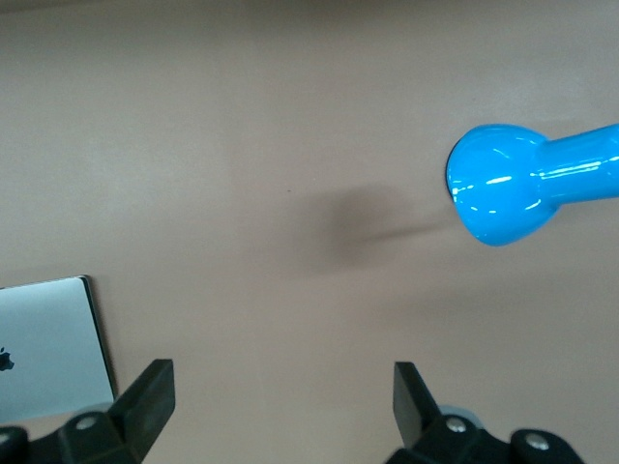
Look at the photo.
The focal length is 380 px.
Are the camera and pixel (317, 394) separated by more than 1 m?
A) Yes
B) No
B)

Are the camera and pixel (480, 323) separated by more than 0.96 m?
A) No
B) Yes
A)

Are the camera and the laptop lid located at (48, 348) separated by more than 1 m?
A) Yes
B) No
B)

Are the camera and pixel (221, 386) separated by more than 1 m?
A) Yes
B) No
B)

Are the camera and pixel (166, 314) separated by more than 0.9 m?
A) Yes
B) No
B)

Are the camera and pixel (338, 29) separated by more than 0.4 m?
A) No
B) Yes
B)

